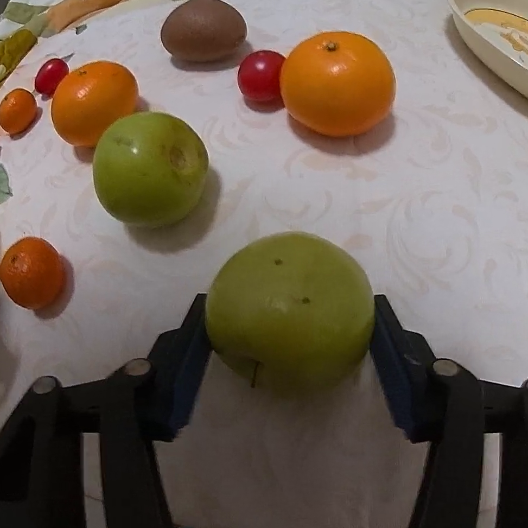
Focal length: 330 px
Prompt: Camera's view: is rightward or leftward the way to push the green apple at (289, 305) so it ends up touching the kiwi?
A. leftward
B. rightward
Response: A

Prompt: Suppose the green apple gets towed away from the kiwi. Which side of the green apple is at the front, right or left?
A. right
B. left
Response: A

